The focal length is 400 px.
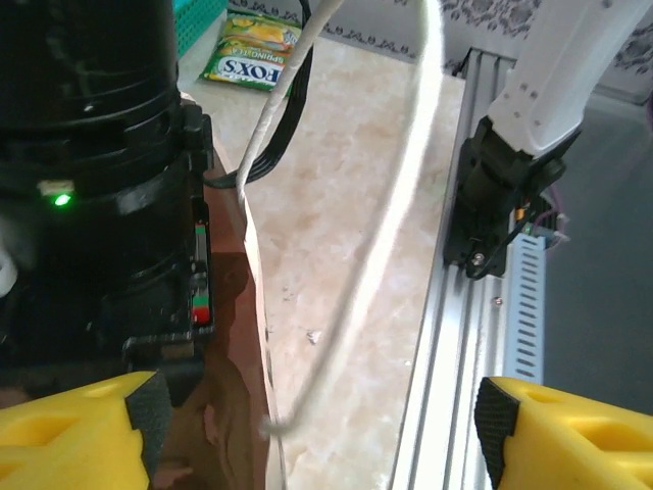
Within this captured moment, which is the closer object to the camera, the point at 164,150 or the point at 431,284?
the point at 164,150

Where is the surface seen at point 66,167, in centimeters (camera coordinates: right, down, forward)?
(-5.7, -1.8, 9.0)

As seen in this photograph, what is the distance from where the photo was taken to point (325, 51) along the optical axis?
0.612 meters

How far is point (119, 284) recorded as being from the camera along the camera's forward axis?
12.2 centimetres

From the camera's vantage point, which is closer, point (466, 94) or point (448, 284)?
point (448, 284)

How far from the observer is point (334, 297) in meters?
0.419

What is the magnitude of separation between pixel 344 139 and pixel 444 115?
158 millimetres

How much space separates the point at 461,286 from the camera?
0.442 metres

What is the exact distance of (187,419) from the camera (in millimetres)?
248

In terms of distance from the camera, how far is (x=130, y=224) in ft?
0.355

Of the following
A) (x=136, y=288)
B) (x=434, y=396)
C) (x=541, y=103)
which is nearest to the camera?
(x=136, y=288)

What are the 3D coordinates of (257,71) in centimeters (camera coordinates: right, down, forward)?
(-8.4, -23.8, 53.9)

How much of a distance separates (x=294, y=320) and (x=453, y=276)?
18.5 cm

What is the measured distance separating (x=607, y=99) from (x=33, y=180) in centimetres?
78.5

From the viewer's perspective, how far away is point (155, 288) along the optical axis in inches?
5.04

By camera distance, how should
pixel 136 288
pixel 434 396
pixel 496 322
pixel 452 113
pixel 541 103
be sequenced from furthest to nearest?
pixel 452 113 → pixel 496 322 → pixel 434 396 → pixel 541 103 → pixel 136 288

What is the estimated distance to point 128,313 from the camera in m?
0.121

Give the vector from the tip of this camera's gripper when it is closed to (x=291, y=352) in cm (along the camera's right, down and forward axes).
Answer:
(-2.8, 6.6, 29.3)

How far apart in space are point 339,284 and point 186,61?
39.6cm

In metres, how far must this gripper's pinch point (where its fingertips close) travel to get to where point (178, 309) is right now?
0.057

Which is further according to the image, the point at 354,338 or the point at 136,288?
the point at 354,338

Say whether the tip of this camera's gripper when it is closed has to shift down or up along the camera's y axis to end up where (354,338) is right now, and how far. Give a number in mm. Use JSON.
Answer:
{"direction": "down", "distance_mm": 53}

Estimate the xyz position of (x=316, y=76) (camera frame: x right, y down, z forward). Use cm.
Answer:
(-0.4, -25.0, 58.2)

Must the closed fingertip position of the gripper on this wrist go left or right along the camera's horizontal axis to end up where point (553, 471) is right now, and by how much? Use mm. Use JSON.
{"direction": "right", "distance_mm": 38}

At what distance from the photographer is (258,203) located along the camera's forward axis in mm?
465

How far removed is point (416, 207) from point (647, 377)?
0.298 meters

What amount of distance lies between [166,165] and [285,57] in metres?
0.509
